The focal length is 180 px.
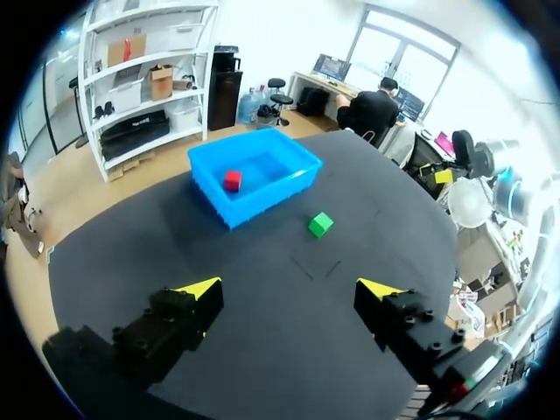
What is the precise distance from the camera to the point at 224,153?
0.36m

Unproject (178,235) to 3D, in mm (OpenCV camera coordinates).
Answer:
(-183, 36, 269)

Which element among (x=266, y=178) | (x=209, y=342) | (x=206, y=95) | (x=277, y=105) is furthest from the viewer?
(x=277, y=105)

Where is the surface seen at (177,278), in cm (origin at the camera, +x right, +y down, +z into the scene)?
(-16.5, 9.6, 22.5)

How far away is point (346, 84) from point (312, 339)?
10.489 ft

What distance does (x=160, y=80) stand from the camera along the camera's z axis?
2.760ft

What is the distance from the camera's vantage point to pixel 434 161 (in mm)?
1055

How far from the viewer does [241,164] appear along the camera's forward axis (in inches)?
15.97

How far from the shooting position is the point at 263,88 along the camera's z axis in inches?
77.18

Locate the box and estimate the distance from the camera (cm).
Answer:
[263, 197], 30.4 cm

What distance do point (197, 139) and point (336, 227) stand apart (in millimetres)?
1801

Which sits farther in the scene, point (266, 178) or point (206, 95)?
point (206, 95)

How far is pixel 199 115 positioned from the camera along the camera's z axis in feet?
4.89

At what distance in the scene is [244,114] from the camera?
191.3 cm

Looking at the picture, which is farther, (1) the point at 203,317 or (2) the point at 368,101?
(2) the point at 368,101

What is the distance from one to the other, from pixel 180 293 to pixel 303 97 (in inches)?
121.44

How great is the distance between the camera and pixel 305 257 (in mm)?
304

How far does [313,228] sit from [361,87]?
297.6 cm
